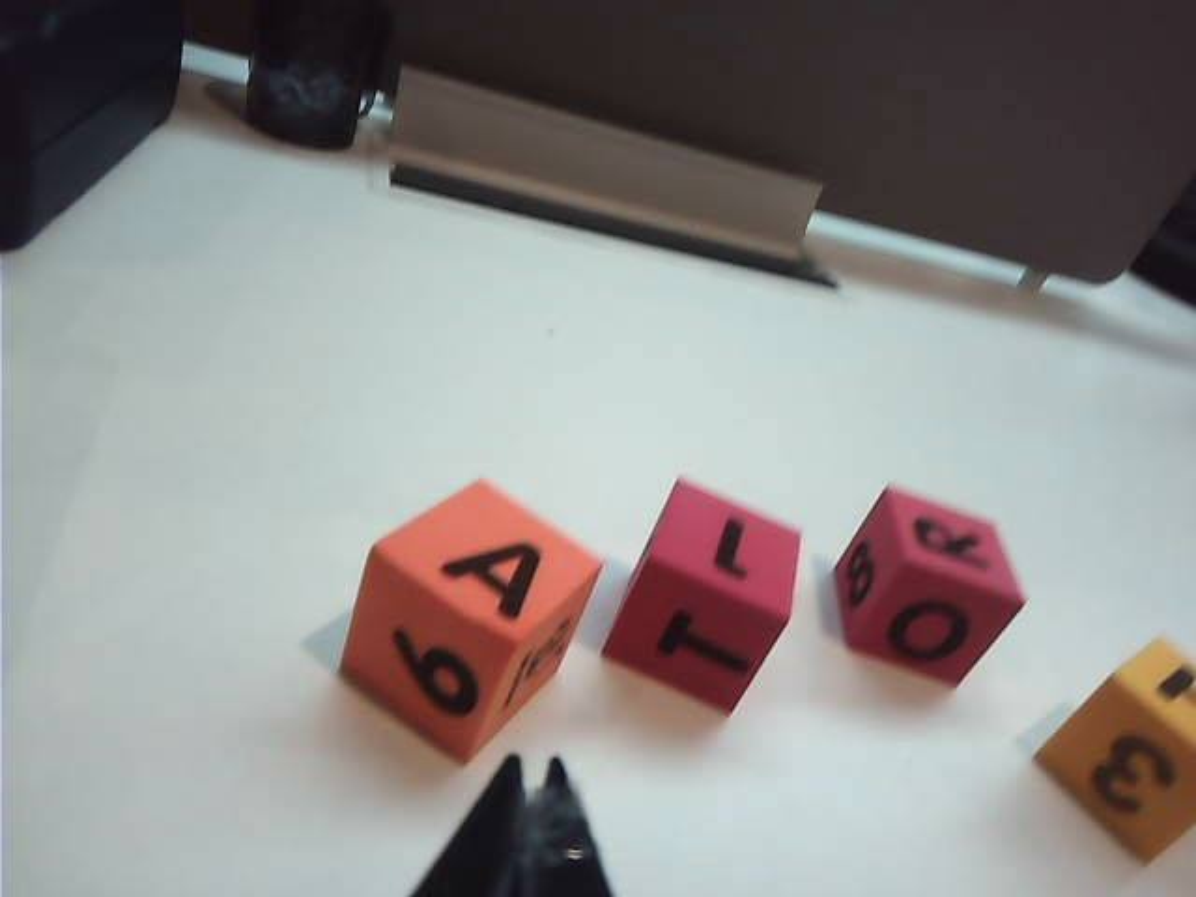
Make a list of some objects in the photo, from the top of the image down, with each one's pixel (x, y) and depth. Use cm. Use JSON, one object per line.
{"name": "black box", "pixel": [83, 83], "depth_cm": 39.8}
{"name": "black mug", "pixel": [309, 85], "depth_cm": 56.9}
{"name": "red letter cube", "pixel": [924, 585], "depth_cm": 32.5}
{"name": "red letter cube", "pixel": [711, 589], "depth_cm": 27.2}
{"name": "orange letter cube", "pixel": [464, 610], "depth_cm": 22.8}
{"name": "orange letter cube", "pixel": [1127, 754], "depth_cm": 30.4}

